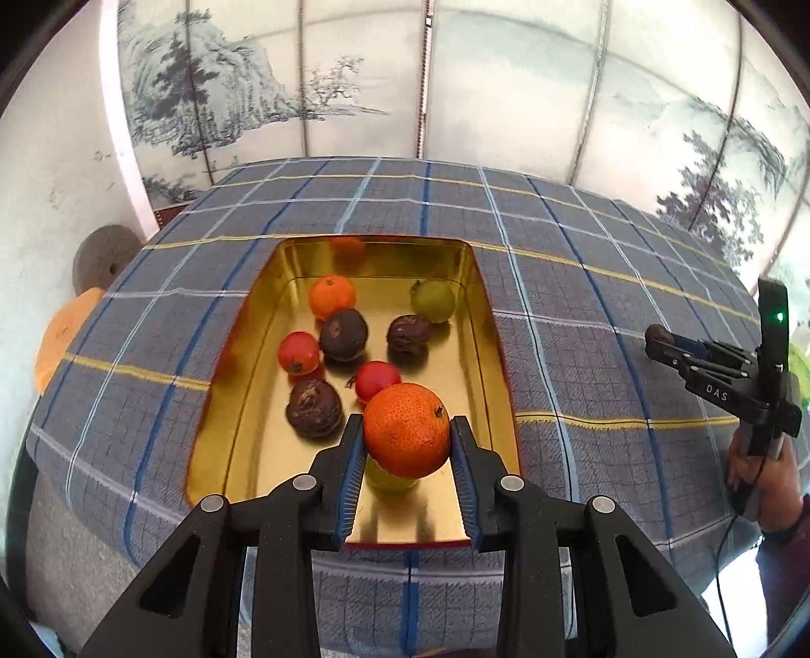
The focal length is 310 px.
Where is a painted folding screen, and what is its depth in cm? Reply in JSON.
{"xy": [456, 76], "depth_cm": 61.7}
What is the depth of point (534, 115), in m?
0.67
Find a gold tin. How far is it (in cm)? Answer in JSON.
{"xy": [243, 334], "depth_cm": 20.2}
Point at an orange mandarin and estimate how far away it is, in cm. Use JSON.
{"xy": [406, 429], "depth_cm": 9.8}
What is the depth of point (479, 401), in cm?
21.7
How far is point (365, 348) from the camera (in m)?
0.24
